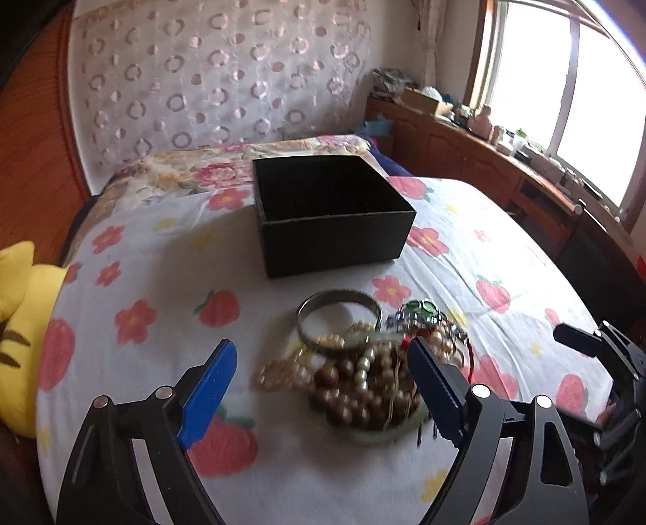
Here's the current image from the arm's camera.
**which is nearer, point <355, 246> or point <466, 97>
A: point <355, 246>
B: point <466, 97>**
A

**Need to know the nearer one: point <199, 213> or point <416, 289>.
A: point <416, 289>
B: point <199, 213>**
A

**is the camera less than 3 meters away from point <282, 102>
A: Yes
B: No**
A

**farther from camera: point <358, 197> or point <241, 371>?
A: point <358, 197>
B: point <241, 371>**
A

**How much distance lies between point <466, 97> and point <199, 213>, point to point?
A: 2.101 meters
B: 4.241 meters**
A

